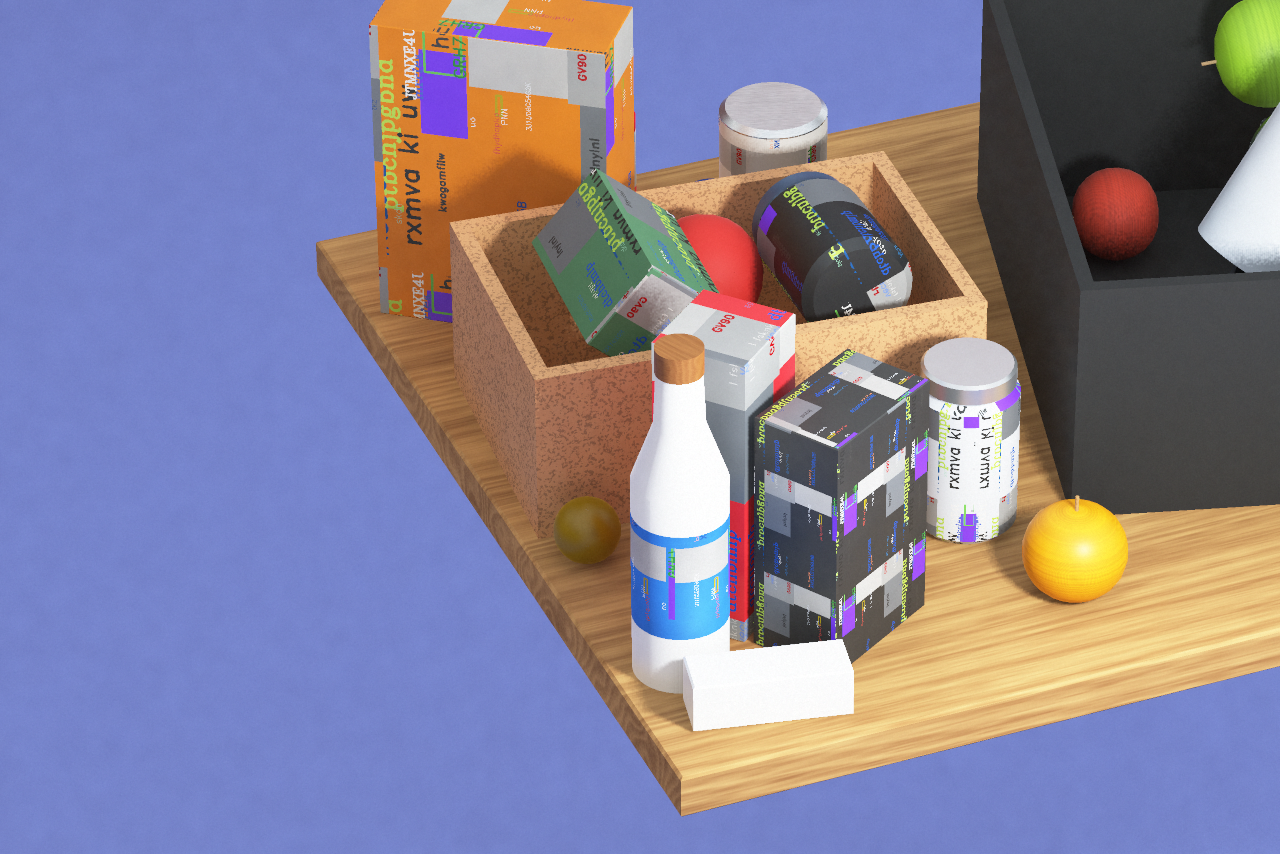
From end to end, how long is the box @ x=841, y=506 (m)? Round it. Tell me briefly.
0.2 metres.

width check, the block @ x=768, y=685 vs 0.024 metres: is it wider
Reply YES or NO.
YES.

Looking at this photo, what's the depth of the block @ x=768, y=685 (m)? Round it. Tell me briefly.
The depth is 3.2 metres.

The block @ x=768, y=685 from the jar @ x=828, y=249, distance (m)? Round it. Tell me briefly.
It's about 0.3 metres.

